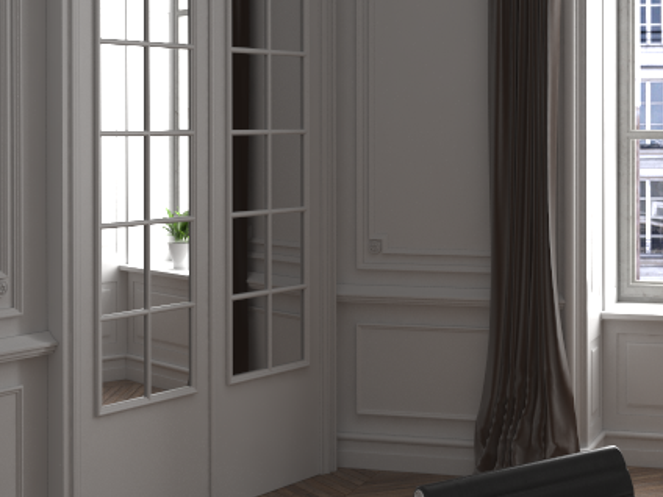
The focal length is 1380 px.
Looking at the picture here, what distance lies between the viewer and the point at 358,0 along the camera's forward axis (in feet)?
20.1

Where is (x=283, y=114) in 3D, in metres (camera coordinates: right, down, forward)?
(-0.20, -0.57, 5.87)

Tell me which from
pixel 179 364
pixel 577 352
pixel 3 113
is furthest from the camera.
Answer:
pixel 577 352

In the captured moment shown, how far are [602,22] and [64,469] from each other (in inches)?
117

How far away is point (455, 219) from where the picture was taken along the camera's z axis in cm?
605

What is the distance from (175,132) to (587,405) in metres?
2.10

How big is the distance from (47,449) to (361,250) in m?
1.77

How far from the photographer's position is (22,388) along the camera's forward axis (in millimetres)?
4900

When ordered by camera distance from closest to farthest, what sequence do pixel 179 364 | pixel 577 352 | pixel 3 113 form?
pixel 3 113 → pixel 179 364 → pixel 577 352

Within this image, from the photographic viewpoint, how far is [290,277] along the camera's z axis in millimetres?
5965

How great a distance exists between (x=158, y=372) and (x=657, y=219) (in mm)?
4763

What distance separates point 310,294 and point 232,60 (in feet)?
3.66

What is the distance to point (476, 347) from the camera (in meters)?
6.06

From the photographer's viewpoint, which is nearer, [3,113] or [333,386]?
[3,113]

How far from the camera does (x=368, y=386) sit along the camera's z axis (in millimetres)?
6261

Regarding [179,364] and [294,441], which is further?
[294,441]

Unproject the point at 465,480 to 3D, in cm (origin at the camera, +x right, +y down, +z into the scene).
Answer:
(23, 40, 243)

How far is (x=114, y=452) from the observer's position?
5216mm

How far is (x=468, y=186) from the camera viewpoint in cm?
602

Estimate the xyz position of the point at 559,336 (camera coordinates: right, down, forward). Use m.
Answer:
(0.96, 0.37, 5.82)

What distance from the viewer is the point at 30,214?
4.90 meters

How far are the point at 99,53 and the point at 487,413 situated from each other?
2.24 metres
